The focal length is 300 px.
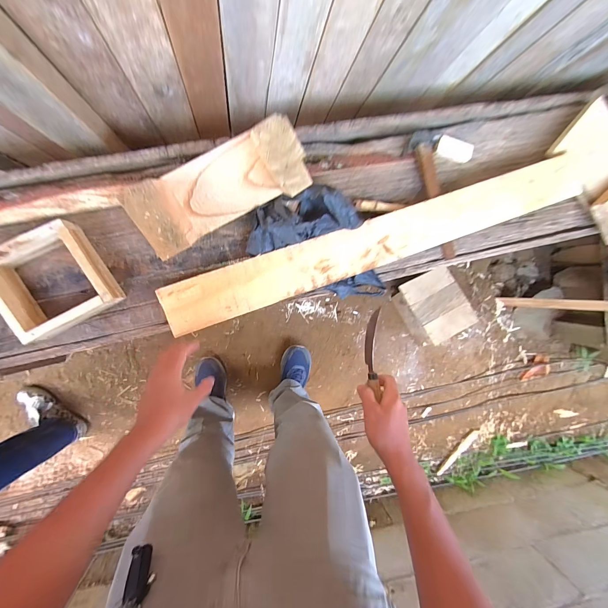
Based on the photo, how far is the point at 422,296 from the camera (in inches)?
48.06

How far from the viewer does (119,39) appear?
44.4 cm

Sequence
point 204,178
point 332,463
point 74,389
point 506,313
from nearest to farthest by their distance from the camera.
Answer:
point 204,178, point 332,463, point 74,389, point 506,313

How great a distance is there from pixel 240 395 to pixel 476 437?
119.3cm

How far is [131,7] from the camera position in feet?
1.310

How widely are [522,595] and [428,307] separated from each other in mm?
1008

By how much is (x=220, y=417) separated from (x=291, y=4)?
1047mm

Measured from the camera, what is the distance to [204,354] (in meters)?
1.219

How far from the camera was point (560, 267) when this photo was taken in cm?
147.0

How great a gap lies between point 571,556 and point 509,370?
730 millimetres

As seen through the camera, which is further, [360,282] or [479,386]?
[479,386]

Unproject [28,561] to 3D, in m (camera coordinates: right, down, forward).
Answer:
(-0.268, 0.250, 0.292)

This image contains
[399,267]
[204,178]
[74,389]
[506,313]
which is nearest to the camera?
[204,178]

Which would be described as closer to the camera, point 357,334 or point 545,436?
point 357,334

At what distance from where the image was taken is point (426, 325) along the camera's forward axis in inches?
46.60

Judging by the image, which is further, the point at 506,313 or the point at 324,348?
the point at 506,313

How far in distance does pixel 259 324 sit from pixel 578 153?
3.458 ft

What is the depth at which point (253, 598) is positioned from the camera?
380 mm

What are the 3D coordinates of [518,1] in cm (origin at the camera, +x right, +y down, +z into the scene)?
(38.0, -53.5, 53.1)

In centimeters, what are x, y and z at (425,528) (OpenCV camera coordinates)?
(15.0, 27.7, 37.1)

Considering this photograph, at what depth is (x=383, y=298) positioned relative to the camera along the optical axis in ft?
4.271

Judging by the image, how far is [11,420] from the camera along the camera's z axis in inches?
46.27

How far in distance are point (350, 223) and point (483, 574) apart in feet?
4.492
